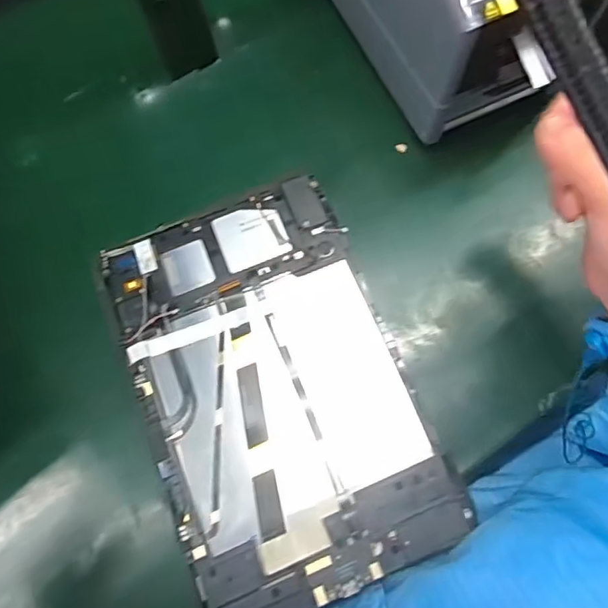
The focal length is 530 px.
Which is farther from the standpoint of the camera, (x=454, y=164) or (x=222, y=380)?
(x=454, y=164)

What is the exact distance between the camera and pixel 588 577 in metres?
0.196

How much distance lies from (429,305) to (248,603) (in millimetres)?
198

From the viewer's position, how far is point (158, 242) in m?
0.348

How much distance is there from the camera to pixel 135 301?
336 mm

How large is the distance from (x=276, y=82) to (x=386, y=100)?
0.086 metres

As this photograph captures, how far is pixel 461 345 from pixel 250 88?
0.822 ft

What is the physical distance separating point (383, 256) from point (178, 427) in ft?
0.551

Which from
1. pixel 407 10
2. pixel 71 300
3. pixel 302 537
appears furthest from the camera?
pixel 71 300

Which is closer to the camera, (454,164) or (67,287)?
(454,164)

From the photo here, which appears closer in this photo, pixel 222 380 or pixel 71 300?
pixel 222 380

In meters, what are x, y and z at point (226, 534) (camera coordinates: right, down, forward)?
(-0.039, 0.121, 0.290)

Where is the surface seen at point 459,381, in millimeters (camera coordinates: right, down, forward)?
(98, 47, 324)

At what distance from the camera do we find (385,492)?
285 mm

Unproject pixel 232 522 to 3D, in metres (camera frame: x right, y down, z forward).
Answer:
(-0.036, 0.116, 0.293)

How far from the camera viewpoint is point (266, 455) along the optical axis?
305 millimetres

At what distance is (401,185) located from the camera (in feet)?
1.227

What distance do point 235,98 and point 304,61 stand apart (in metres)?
0.061

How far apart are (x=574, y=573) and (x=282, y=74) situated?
14.68 inches

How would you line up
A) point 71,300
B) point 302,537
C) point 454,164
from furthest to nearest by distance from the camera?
point 71,300 → point 454,164 → point 302,537

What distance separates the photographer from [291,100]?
0.403 m

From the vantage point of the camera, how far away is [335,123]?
1.292 ft

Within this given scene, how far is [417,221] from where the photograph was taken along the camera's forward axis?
0.365 m
